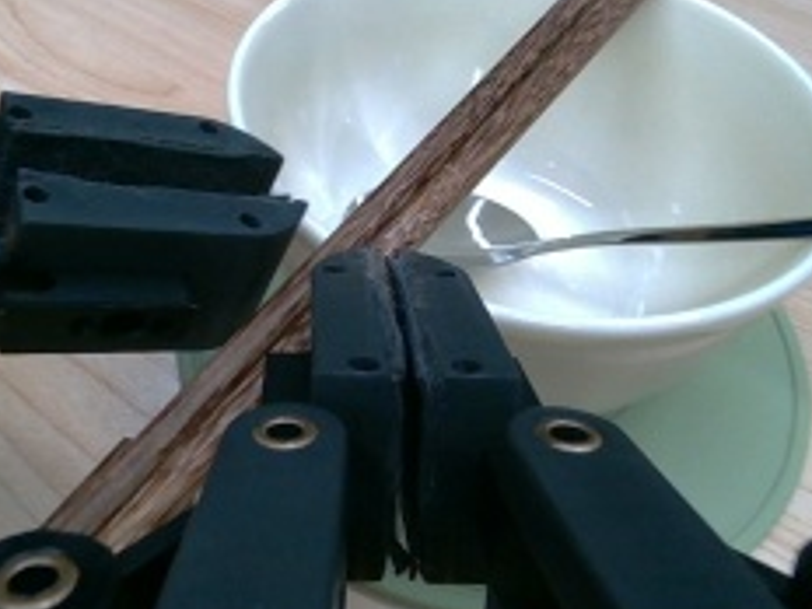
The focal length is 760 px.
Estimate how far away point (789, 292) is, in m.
0.120
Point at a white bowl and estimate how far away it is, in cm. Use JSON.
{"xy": [691, 134], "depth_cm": 18.3}
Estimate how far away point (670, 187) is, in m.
0.188
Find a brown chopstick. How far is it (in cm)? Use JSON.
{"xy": [145, 484], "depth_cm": 8.7}
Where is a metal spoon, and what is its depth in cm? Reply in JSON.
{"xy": [505, 243], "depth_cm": 18.3}
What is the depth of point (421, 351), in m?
0.077
